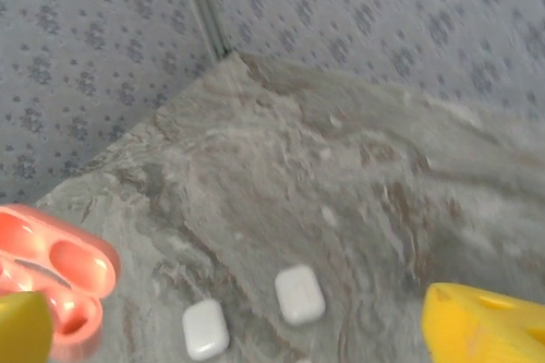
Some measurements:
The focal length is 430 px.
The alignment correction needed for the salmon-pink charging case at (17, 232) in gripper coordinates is 9.0 cm left and 3.7 cm down.
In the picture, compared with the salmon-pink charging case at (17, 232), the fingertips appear lower.
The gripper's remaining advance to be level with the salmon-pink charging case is 7.3 cm.
